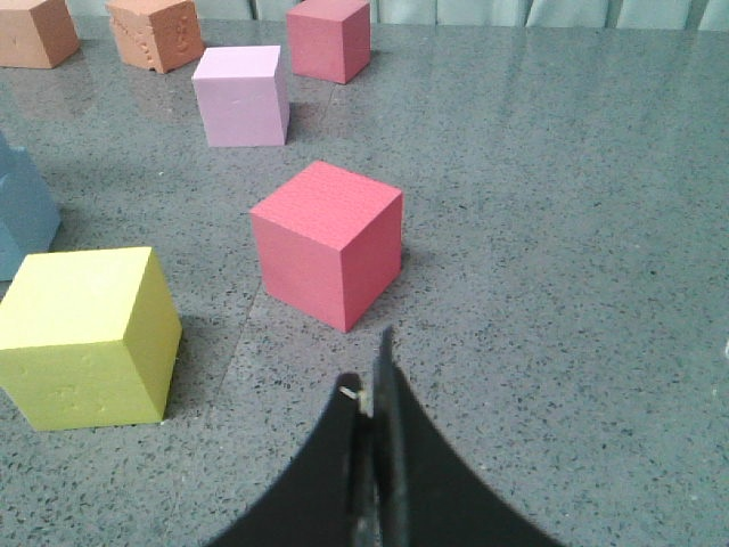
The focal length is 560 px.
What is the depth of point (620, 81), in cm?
54.3
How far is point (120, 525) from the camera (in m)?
0.237
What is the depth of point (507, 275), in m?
0.344
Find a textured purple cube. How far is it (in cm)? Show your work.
Pixel: (239, 82)
Opposite edges: (239, 46), (242, 146)
Size in pixels = sqrt((242 - 239)^2 + (146 - 46)^2) = 100 px
Physical size ≈ 8.1 cm
Depth = focal length * physical size / size in pixels = 560 * 8.1 / 100 = 45.4 cm
